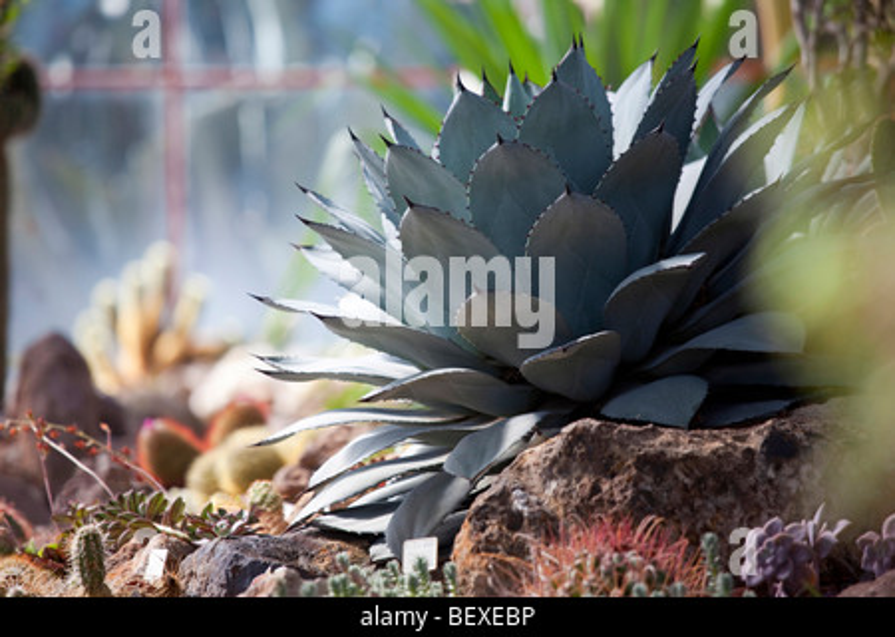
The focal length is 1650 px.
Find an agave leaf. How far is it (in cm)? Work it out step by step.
Location: (362, 419)
Opposite edges: (255, 444), (462, 415)
Size in pixels = √((462 - 255)² + (444 - 415)²) = 209 px
Actual size ≈ 19.4 cm
Distance = focal length × actual size / size in pixels = 1650 × 19.4 / 209 = 153.2 cm
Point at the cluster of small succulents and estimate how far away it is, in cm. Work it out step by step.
Location: (156, 518)
Opposite edges: (54, 516), (253, 522)
Size in pixels = √((253 - 54)² + (522 - 516)²) = 199 px
Actual size ≈ 19.6 cm
Distance = focal length × actual size / size in pixels = 1650 × 19.6 / 199 = 162.5 cm
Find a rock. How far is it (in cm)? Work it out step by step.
Location: (645, 486)
Opposite edges: (462, 526), (832, 434)
Size in pixels = √((832 - 462)² + (526 - 434)²) = 381 px
Actual size ≈ 30.7 cm
Distance = focal length × actual size / size in pixels = 1650 × 30.7 / 381 = 133.0 cm
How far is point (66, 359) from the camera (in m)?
2.401
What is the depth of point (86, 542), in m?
1.416
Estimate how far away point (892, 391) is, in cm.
138.9
